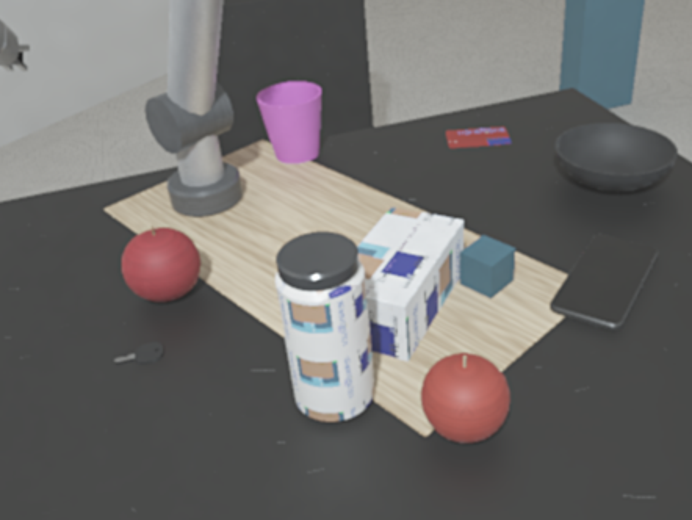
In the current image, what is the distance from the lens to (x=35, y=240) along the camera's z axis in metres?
0.89

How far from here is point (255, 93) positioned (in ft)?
6.65

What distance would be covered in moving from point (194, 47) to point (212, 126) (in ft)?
0.38

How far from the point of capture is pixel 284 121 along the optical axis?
3.116 ft

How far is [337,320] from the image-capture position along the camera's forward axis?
21.29 inches

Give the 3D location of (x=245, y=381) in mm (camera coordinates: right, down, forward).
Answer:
(-90, 108, 656)

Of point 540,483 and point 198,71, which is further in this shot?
point 198,71

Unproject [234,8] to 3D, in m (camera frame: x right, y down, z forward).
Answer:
(-0.295, -0.661, 1.886)

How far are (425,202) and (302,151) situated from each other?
0.20 metres

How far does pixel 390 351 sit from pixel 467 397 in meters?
0.13

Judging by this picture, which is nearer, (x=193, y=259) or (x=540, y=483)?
(x=540, y=483)

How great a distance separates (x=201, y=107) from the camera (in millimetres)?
828

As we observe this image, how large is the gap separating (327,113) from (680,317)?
1.57m

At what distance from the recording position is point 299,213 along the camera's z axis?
0.89m

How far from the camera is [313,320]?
53.8 cm

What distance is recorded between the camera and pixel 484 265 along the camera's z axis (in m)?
0.70
